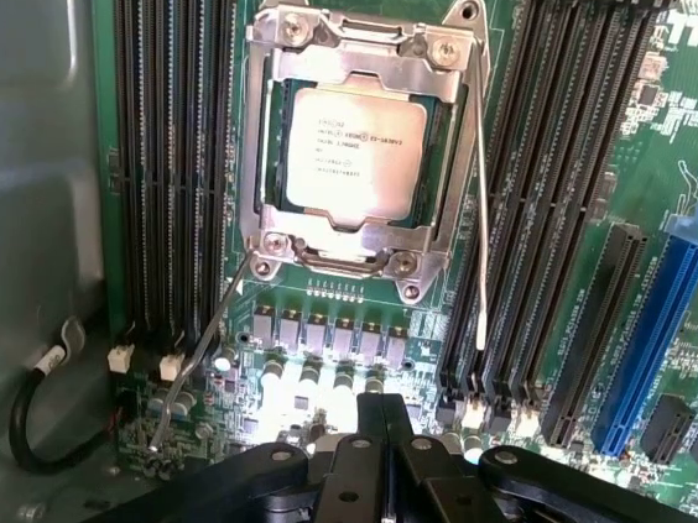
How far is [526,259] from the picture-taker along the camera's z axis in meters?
0.17

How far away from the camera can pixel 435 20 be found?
15.2 cm

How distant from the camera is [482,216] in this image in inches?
6.54

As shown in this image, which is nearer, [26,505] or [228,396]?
[26,505]

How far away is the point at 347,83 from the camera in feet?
0.50

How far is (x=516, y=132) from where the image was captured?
0.16 m

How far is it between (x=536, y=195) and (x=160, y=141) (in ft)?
0.42

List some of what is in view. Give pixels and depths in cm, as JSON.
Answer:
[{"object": "retention levers", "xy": [482, 193], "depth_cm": 16.4}, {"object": "cpu", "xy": [361, 152], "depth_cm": 15.9}]

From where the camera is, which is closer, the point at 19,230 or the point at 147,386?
the point at 19,230

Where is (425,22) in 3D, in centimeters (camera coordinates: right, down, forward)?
(2.4, -7.4, 15.2)

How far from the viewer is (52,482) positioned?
0.18 m

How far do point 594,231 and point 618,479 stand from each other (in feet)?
0.38

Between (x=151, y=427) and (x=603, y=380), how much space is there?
0.639ft

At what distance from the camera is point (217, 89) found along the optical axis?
0.16m

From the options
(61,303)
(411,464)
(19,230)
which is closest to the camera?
(411,464)

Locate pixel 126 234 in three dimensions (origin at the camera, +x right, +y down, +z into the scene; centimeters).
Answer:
(-8.3, -1.0, 18.1)

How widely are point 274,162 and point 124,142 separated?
0.05 metres

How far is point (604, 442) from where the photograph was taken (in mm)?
190
